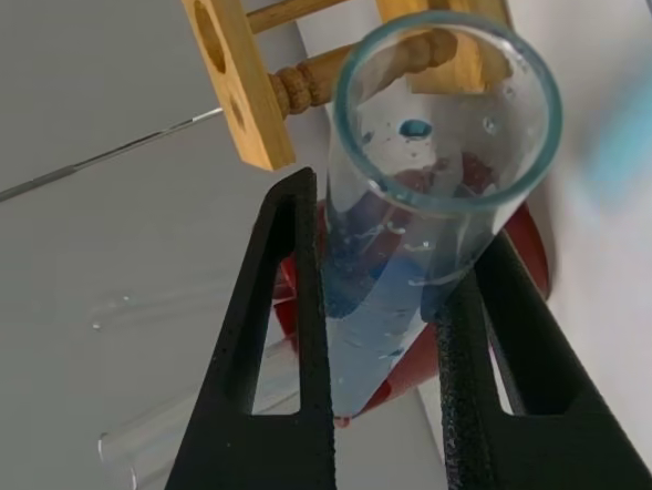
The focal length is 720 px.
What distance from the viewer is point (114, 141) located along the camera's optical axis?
408 mm

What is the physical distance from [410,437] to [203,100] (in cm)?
28.2

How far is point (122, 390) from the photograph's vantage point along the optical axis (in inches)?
17.51

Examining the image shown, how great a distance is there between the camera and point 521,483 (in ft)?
0.24

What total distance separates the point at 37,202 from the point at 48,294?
5.5 cm

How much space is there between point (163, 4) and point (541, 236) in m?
0.26

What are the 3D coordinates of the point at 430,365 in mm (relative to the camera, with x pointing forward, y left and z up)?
(258, -37, -43)

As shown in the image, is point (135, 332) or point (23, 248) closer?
point (23, 248)

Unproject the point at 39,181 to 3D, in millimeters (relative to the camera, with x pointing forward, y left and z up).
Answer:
(398, 162, 36)

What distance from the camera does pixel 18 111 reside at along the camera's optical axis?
0.39 meters

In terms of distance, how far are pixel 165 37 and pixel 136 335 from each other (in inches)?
7.08

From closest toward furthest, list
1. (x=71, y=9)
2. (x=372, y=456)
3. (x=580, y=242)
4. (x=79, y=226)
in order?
(x=580, y=242)
(x=71, y=9)
(x=79, y=226)
(x=372, y=456)

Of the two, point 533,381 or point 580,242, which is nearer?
point 533,381

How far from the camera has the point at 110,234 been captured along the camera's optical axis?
42.0 cm

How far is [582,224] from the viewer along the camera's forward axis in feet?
0.76

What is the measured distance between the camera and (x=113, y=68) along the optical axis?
0.40 m

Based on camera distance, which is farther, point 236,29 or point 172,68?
point 172,68

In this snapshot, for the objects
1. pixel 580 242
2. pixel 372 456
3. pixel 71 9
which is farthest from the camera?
pixel 372 456

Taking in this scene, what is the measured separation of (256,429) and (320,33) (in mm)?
335

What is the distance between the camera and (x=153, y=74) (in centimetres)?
40.5

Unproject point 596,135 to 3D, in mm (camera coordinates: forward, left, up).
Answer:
(207, -78, 32)

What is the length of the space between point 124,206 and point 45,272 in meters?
0.06

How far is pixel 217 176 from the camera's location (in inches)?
17.05
